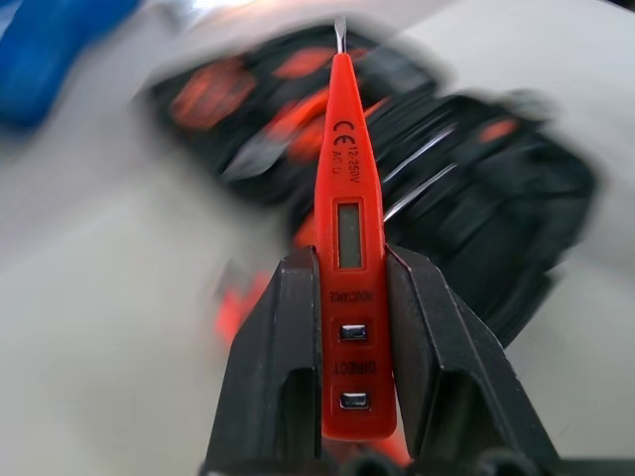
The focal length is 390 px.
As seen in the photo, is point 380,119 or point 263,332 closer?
point 263,332

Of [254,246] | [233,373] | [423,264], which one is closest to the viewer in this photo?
[233,373]

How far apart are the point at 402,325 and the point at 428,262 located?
0.053 ft

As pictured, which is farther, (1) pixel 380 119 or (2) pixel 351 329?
(1) pixel 380 119

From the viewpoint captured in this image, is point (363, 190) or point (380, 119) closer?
point (363, 190)

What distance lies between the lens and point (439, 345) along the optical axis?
0.061 metres

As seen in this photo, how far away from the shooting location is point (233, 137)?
0.233 metres

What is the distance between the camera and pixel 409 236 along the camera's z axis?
224 millimetres

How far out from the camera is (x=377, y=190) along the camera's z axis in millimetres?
95

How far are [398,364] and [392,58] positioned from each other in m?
0.300

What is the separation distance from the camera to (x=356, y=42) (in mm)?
320

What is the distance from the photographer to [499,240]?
0.785 ft

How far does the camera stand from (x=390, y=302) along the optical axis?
85mm

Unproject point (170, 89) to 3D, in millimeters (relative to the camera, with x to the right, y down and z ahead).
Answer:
(-95, -98, 251)

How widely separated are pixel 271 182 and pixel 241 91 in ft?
0.233

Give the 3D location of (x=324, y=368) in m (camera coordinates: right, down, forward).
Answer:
(0.002, 0.027, 0.082)

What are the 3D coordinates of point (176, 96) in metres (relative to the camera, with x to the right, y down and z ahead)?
(-0.090, -0.093, 0.248)

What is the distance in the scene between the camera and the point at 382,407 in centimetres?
8.1

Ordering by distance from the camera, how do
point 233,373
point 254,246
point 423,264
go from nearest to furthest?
point 233,373, point 423,264, point 254,246

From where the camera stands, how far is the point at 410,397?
0.225ft

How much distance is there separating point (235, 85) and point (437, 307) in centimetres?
22.6

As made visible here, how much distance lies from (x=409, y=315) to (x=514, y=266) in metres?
0.183

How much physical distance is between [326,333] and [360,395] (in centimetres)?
1.5
